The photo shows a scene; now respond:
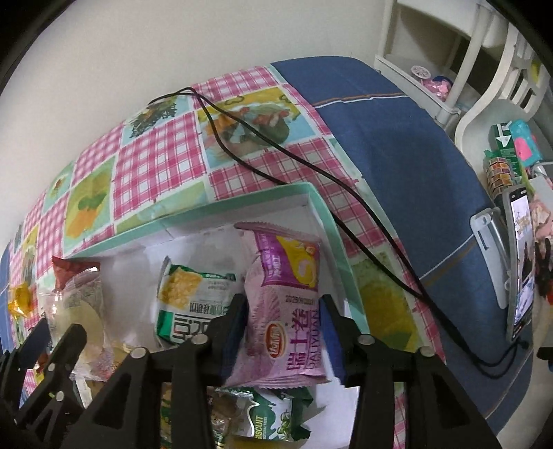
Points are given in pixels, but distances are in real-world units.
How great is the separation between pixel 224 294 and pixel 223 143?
0.509 ft

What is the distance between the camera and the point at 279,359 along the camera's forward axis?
0.283 ft

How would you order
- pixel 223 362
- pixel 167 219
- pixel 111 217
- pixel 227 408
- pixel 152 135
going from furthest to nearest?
pixel 152 135
pixel 111 217
pixel 167 219
pixel 227 408
pixel 223 362

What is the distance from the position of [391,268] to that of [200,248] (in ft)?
0.507

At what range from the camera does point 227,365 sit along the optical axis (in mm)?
70

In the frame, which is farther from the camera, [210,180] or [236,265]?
[210,180]

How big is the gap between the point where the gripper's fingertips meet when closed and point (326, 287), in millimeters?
34

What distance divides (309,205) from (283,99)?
0.533 ft

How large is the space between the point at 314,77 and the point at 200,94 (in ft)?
0.553

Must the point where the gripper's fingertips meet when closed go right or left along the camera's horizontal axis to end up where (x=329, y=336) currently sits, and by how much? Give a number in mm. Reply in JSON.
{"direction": "right", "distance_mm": 21}

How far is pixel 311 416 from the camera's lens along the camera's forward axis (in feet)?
0.384

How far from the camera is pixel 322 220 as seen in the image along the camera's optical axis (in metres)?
0.148

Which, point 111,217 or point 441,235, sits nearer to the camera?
point 441,235

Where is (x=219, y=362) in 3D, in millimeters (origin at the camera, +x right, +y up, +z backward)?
(-22, -43, -66)

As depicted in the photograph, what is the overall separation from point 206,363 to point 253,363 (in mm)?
27

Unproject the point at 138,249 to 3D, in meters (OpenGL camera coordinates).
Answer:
(-0.131, -0.006, -0.166)

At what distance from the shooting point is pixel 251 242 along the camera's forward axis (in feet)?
0.380

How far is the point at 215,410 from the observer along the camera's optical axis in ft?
0.291

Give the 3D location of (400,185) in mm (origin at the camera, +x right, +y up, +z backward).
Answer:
(116, 56, -178)

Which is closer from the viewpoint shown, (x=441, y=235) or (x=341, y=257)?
(x=341, y=257)

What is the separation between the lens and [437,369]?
0.166ft

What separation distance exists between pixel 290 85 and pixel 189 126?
14.6 cm

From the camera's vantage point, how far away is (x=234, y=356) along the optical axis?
7.8 centimetres

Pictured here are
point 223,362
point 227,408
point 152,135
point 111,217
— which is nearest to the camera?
point 223,362

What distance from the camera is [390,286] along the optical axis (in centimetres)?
14.9

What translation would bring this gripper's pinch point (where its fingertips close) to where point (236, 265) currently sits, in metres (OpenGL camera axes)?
(-0.034, 0.020, -0.029)

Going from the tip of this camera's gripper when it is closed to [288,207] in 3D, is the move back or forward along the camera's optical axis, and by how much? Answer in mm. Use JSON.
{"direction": "forward", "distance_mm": 34}
